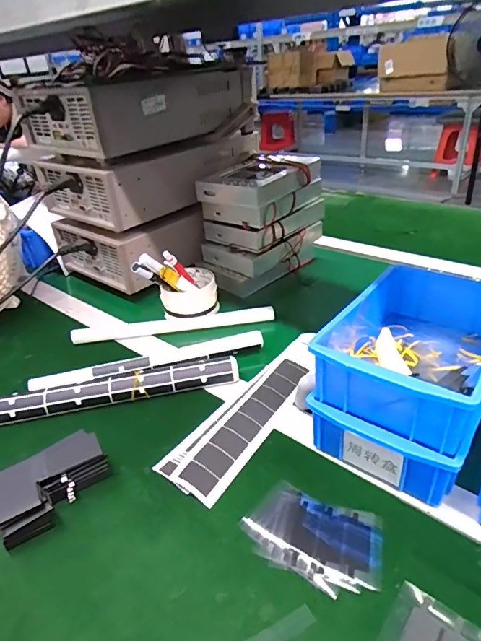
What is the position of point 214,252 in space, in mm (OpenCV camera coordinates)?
(-46, -119, 742)

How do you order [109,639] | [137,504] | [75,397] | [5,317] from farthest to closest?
[5,317], [75,397], [137,504], [109,639]

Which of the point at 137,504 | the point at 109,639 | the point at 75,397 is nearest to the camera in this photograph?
the point at 109,639

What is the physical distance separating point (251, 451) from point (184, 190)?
1.596 feet

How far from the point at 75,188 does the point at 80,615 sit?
589 millimetres

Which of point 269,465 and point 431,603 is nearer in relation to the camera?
point 431,603

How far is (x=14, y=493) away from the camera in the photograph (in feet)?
1.19

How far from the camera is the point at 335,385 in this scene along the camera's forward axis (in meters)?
0.37

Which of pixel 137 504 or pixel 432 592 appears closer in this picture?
pixel 432 592

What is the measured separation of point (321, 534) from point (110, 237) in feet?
1.73

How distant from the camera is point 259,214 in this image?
2.146 feet

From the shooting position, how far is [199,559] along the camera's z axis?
341 millimetres

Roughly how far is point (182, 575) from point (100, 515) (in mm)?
97

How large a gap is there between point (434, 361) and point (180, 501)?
0.28 meters

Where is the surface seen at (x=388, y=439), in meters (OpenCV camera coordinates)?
(0.123, 0.099, 0.352)

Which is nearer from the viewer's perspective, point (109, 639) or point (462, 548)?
point (109, 639)

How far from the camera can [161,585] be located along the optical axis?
0.32 metres

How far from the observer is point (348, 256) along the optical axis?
0.81 metres

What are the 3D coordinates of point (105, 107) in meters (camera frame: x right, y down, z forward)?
(-0.181, -0.286, 0.569)

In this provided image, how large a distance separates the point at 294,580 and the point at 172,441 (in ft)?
0.59

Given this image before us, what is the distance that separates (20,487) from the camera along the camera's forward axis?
369 millimetres

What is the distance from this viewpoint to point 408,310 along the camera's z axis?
503 mm

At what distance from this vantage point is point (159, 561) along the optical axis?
0.34 m
